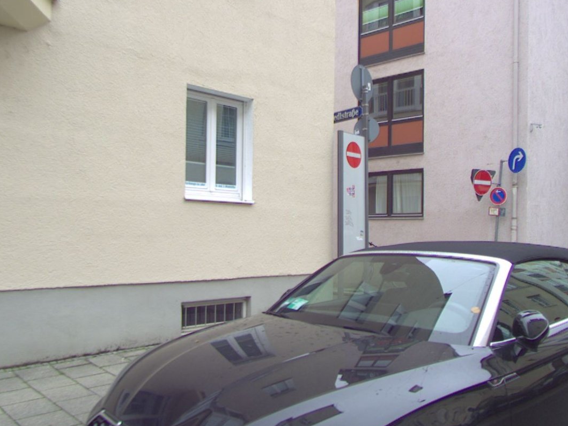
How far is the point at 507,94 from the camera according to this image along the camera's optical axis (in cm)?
1357

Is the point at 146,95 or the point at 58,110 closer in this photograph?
the point at 58,110

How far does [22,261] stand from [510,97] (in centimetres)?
1213

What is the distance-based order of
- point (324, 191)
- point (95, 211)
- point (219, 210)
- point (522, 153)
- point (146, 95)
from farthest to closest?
point (522, 153), point (324, 191), point (219, 210), point (146, 95), point (95, 211)

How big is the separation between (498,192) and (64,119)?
1120 cm

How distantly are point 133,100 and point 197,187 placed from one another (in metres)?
1.36

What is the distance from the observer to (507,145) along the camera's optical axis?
13521mm

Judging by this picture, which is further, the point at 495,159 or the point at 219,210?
the point at 495,159

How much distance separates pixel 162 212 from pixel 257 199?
151 cm

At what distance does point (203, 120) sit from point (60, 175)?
2.13 meters

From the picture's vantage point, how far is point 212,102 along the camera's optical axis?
6.94 metres

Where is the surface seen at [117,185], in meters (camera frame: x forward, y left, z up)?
(5.73, 1.84, 0.29)

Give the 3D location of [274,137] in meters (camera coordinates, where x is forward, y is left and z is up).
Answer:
(7.44, 0.15, 1.02)

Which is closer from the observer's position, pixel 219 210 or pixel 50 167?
pixel 50 167

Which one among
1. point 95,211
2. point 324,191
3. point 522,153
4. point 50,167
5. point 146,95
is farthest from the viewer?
point 522,153

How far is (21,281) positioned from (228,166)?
3.03 metres

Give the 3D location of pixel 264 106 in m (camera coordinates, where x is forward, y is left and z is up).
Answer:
(7.29, 0.28, 1.40)

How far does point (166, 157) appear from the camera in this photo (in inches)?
244

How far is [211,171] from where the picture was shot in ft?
22.7

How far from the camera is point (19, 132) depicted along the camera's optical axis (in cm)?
501

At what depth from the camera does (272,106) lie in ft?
24.3

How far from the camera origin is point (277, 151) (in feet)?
24.5

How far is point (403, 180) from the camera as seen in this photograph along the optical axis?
1582 cm
